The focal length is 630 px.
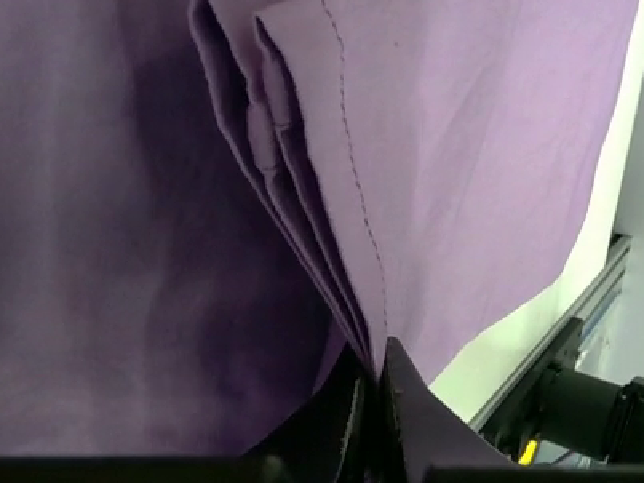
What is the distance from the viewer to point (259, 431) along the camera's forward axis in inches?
7.76

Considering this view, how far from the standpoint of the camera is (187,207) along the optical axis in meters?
0.147

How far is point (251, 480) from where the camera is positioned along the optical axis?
0.034 meters

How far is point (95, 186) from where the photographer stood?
12.6cm

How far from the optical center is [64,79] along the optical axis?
114mm

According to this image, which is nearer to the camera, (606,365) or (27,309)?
(27,309)

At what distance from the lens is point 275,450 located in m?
0.082

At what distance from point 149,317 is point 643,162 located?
681 mm

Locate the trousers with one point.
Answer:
(464, 128)

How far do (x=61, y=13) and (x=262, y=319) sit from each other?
0.319 feet

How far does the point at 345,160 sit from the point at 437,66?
5.4cm

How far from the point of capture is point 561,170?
1.005ft

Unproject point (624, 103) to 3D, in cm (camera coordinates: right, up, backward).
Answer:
(25.9, 11.9, -52.0)

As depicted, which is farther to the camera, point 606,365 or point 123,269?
point 606,365

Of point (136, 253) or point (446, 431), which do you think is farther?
point (136, 253)

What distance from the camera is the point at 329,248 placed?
0.429 ft

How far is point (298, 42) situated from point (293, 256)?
7.8 cm

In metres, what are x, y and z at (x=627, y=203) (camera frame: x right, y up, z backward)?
(0.360, 0.045, -0.711)
